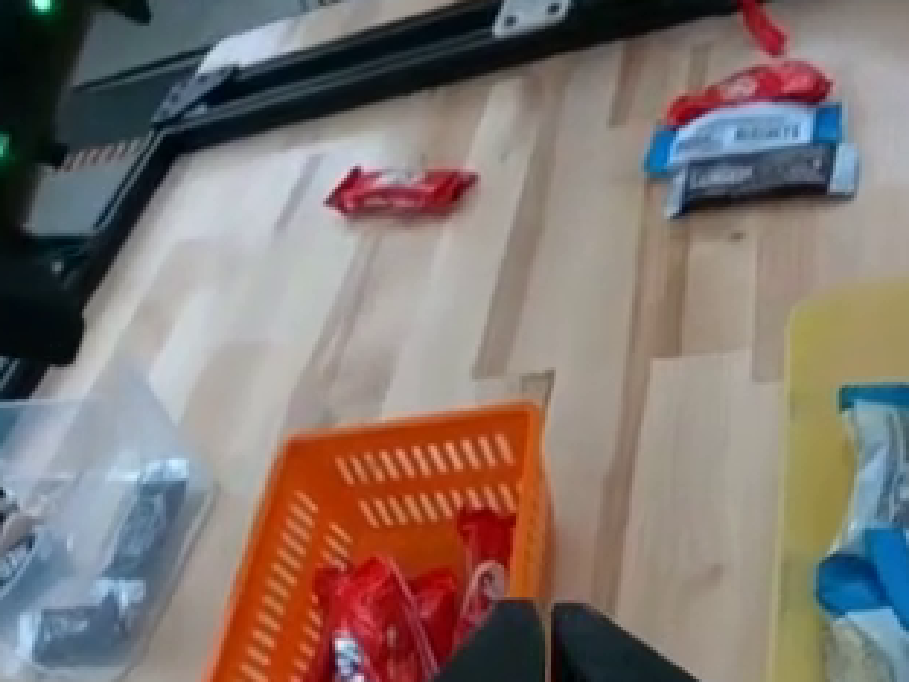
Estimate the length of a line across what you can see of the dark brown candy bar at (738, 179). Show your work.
Actual size ≈ 8.5 cm
Edges: (671, 187), (857, 167)
Apparent size = sqrt((857 - 671)^2 + (187 - 167)^2) = 187 px
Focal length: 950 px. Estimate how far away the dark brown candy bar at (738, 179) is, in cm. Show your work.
Depth = focal length * actual size / apparent size = 950 * 8.5 / 187 = 43.2 cm
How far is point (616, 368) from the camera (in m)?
0.42
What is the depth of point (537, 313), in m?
0.47
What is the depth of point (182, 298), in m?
0.61
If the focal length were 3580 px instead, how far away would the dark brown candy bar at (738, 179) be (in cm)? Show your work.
Depth = focal length * actual size / apparent size = 3580 * 8.5 / 187 = 162.7 cm
